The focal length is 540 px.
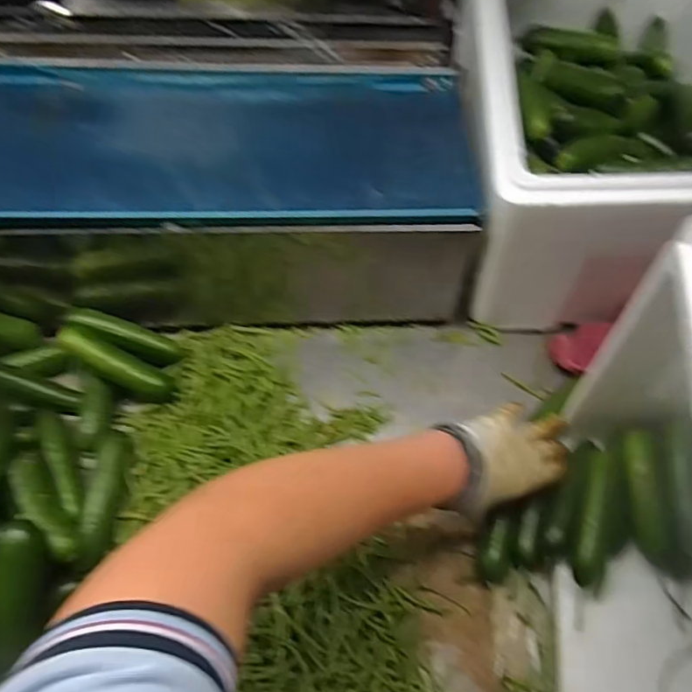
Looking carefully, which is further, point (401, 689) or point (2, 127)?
point (2, 127)

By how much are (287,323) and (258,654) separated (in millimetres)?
345

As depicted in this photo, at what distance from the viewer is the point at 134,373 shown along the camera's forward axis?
20.84 inches

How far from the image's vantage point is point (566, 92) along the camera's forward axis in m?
0.64

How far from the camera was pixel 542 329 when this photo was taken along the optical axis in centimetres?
62.8

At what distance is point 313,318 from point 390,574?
30.0 centimetres

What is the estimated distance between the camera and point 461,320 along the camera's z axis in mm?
628

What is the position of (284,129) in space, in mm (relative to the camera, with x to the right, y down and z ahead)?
(-55, -196, 545)

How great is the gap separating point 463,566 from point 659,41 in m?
0.72

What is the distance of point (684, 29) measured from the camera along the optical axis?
0.70 metres

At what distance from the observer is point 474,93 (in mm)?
564

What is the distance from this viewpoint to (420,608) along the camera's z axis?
0.45 m

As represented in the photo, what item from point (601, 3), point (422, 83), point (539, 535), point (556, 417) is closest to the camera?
point (539, 535)

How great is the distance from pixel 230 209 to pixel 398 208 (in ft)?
0.48

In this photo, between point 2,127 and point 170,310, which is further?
point 170,310

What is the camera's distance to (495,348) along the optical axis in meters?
0.61

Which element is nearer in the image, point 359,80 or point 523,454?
point 523,454

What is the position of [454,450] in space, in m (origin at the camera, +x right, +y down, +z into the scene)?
(0.083, 0.081, 0.401)

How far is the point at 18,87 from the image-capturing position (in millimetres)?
551

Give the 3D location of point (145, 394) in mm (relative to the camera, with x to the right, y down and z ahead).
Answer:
(-195, 51, 539)

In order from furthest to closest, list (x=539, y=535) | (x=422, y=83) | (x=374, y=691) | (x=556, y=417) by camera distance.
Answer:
(x=422, y=83)
(x=556, y=417)
(x=539, y=535)
(x=374, y=691)

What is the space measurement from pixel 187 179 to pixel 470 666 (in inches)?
19.35

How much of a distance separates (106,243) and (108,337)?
0.13 meters
